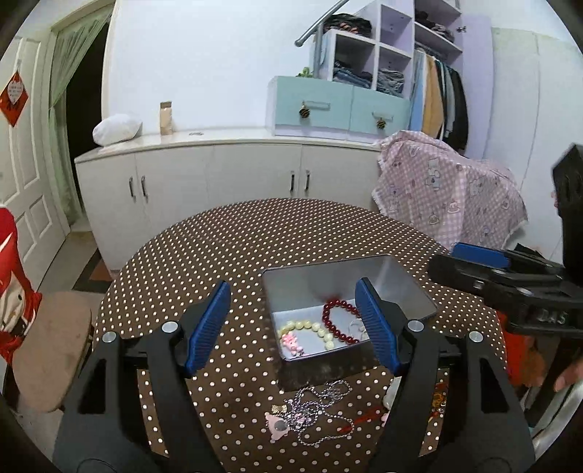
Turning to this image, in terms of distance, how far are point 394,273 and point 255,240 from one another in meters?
0.214

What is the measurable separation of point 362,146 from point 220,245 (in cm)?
87.5

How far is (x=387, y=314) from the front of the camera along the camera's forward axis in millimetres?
81

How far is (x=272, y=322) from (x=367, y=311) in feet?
0.257

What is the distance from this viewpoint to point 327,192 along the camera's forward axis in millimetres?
1052

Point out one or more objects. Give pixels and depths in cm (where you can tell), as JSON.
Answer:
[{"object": "silver chain necklace", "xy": [313, 411]}, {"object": "silver metal tin", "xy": [415, 295], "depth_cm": 18.3}, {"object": "pale green bead bracelet", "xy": [309, 325]}, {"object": "dark red bead bracelet", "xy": [333, 320]}, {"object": "round table", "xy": [237, 247], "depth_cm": 32.8}, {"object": "stool", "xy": [47, 349]}]

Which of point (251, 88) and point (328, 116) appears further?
point (251, 88)

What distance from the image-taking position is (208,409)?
0.415 feet

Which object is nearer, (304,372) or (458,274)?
(458,274)

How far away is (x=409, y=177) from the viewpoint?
0.916m

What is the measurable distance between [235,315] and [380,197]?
1.023m

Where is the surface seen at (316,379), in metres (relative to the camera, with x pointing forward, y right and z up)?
(0.149, 0.019, -0.124)

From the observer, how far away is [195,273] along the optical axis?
0.894ft

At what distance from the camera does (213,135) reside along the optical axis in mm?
949

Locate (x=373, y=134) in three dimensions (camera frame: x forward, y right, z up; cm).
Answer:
(104.3, 41.6, 46.8)

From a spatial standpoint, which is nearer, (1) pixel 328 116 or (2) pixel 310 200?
(2) pixel 310 200

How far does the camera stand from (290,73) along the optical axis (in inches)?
44.12

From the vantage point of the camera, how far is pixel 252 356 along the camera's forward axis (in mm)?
181
